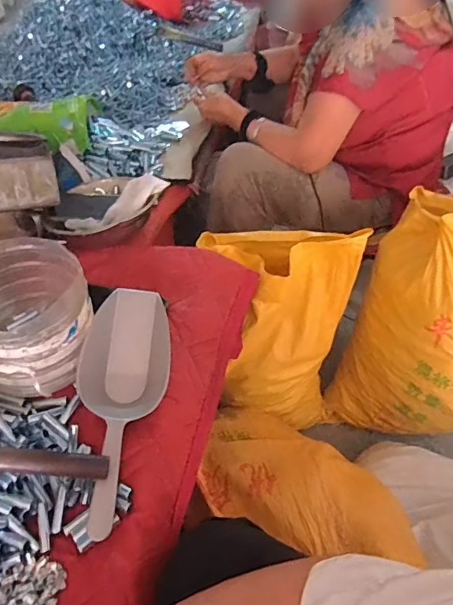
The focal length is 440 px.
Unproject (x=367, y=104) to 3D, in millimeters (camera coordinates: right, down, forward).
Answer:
(262, -371, 860)

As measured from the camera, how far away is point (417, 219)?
30.66 inches

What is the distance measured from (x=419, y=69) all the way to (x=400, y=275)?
0.367m

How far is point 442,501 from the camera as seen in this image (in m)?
0.779

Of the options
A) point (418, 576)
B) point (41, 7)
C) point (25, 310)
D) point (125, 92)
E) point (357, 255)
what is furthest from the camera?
point (41, 7)

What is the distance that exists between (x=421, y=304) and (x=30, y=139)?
2.257 feet

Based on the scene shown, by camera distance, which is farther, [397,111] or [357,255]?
[397,111]

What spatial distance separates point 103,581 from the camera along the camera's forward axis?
0.403 metres

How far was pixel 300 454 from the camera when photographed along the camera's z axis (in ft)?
2.598

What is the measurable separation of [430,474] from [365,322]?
11.71 inches

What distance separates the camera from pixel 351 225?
103.4 centimetres

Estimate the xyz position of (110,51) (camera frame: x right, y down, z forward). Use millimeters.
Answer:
(-350, -751, 1309)

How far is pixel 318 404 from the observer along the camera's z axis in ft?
3.308

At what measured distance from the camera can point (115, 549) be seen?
424 mm

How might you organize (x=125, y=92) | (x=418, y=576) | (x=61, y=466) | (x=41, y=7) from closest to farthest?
(x=418, y=576), (x=61, y=466), (x=125, y=92), (x=41, y=7)

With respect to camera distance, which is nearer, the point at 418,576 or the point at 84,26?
the point at 418,576

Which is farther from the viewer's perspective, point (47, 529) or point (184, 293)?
point (184, 293)

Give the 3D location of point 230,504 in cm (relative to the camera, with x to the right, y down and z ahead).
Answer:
(0.6, 34.4, 74.5)

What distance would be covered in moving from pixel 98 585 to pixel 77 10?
146.5 centimetres

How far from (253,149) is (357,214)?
0.287 meters

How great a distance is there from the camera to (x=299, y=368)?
0.873m

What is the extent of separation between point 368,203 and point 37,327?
786mm

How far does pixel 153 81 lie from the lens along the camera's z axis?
113.0 centimetres
